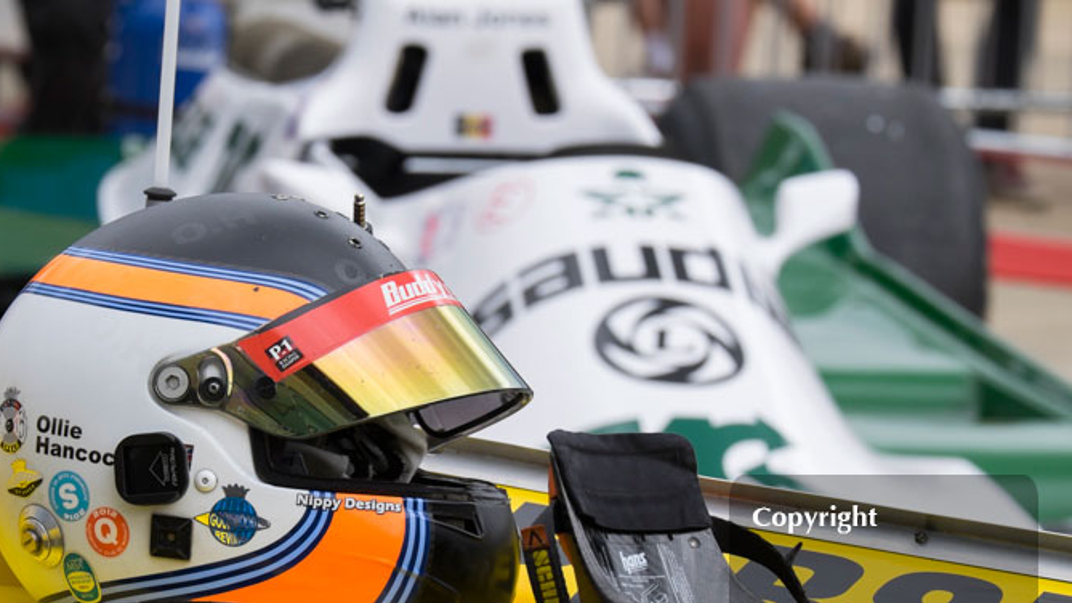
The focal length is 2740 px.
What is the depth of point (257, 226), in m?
1.68
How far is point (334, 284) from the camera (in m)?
1.66
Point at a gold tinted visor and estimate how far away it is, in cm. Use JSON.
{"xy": [374, 364], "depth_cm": 162.9}
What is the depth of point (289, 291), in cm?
164.9
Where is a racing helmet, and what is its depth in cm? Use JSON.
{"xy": [247, 440], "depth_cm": 165.0}
